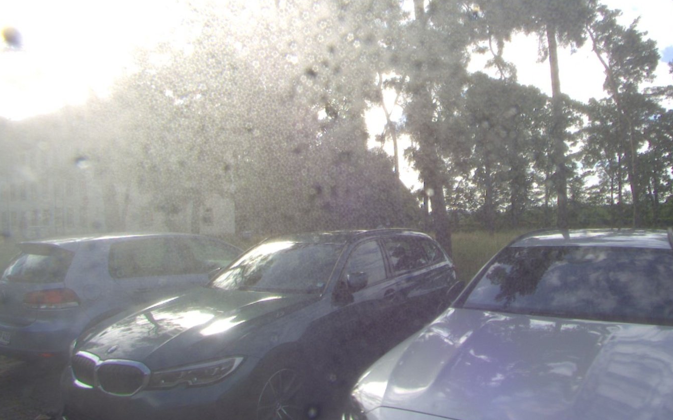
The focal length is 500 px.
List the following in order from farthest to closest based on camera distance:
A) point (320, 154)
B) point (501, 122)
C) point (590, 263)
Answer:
1. point (320, 154)
2. point (501, 122)
3. point (590, 263)

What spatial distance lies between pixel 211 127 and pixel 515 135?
1724 cm

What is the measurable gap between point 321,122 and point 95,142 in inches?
630

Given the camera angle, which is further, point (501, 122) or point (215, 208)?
point (215, 208)

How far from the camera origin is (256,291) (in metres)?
4.48

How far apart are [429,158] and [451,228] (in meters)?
2.92

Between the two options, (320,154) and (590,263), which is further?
(320,154)

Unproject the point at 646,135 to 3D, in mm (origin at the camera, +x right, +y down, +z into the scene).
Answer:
(31249, -7274, 47501)

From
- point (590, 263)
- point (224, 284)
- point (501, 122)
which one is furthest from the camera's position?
point (501, 122)

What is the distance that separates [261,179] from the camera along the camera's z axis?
83.4 feet

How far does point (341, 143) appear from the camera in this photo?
2393 centimetres

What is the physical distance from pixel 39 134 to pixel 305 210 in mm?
11172

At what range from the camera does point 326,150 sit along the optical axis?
2346 centimetres

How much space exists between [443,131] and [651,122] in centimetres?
4755

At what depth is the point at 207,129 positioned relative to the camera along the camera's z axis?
25412 mm

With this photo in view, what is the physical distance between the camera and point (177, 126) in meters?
32.7

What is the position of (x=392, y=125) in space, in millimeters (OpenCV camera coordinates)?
(1092, -1561, 9535)

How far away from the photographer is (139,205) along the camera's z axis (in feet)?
191

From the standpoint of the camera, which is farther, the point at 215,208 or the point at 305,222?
the point at 215,208

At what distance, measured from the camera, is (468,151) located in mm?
13063

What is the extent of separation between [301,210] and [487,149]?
2888 centimetres

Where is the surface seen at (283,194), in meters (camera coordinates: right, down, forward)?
(-2.78, -0.80, 27.26)

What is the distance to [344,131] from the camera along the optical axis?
2349 centimetres
